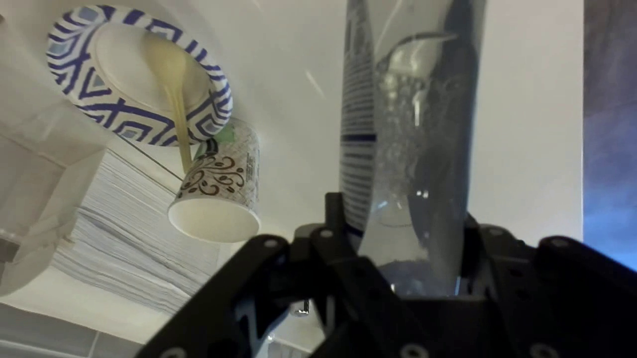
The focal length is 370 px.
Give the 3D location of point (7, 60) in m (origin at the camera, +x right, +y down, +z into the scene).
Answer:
(-0.299, -0.114, 0.348)

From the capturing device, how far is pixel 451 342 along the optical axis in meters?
0.082

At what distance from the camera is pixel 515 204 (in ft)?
1.698

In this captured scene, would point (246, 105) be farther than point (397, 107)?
Yes

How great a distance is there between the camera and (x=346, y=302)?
88mm

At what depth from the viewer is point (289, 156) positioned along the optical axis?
1.470ft

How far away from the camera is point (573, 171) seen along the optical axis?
1.494 feet

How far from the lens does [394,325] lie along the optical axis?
7.6 centimetres

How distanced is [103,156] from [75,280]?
0.504ft

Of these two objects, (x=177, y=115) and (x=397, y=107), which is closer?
(x=397, y=107)

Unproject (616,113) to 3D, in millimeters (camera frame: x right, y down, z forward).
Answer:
(1185, -268, 1464)

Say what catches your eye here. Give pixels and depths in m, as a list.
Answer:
- spoon (174,84): 0.349 m

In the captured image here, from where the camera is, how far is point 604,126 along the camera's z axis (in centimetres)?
151.8

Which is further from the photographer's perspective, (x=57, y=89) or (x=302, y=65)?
(x=57, y=89)

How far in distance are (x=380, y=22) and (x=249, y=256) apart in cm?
8.8

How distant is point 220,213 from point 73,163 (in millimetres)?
261

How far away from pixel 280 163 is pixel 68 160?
0.889 feet

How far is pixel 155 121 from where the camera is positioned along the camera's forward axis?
15.14 inches
